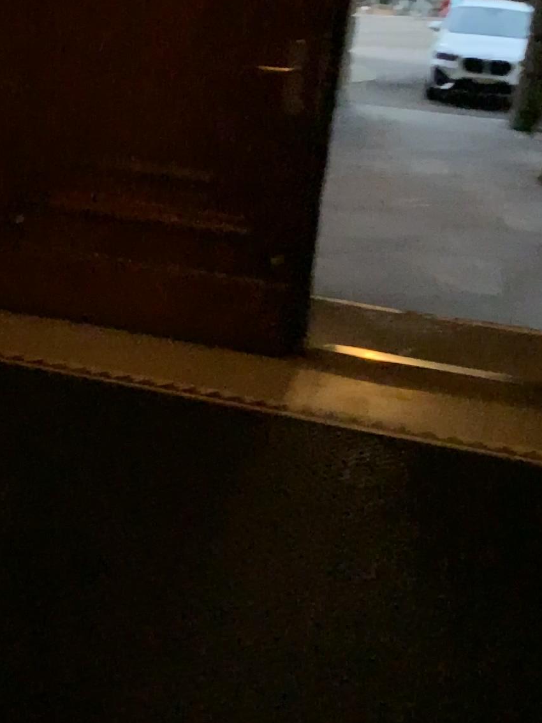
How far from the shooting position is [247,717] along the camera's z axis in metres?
2.02

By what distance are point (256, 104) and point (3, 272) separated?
1.18 meters

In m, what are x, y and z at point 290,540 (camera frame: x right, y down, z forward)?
(0.05, 0.46, 2.63)

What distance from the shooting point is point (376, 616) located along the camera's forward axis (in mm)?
2376

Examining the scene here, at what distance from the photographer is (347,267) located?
185 inches

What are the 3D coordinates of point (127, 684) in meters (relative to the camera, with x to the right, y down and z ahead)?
(-0.29, 0.65, 2.06)

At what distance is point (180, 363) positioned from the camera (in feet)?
11.7

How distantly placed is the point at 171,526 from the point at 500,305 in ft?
7.73

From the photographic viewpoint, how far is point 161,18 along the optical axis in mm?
3391

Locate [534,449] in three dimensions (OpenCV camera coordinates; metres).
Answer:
(0.83, 0.28, 3.24)

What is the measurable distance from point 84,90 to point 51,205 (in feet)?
1.47

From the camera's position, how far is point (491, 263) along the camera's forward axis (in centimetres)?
500

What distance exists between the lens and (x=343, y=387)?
353 centimetres

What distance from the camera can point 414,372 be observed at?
367cm

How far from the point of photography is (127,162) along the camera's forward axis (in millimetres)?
3609
